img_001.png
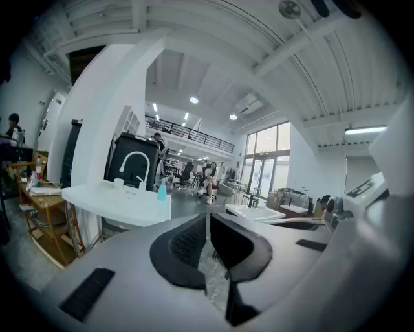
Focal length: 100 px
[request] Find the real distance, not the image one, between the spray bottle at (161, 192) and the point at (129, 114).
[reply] around 2.33m
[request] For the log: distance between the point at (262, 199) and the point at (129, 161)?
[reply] around 5.61m
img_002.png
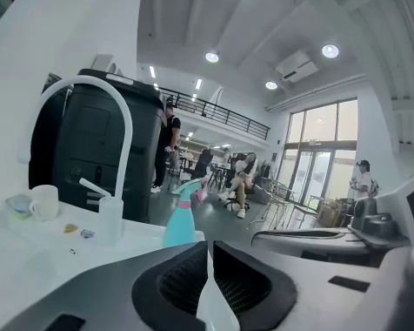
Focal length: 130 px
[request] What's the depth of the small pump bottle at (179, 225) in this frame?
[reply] around 0.28m
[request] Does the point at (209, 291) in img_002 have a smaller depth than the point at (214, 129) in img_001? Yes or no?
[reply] yes
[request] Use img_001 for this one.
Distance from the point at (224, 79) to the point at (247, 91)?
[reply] around 1.36m
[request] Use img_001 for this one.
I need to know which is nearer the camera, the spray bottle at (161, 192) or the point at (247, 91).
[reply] the spray bottle at (161, 192)
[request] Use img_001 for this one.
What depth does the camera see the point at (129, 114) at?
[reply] around 1.83m
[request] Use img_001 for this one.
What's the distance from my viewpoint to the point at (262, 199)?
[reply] around 4.63m
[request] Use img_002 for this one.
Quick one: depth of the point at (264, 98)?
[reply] around 5.88m
